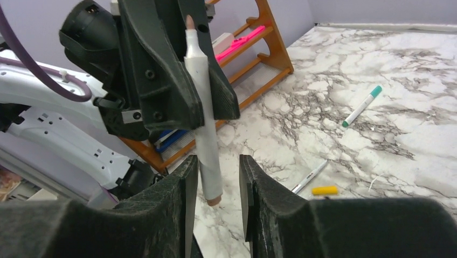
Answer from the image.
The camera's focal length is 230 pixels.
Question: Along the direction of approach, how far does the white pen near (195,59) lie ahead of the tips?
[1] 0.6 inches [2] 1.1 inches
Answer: [2]

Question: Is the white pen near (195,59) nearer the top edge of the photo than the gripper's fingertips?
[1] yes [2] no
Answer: [1]

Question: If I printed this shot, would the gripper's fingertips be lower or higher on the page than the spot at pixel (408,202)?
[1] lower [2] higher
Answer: [2]

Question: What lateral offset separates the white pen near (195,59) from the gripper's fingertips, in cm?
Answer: 1.1 centimetres left

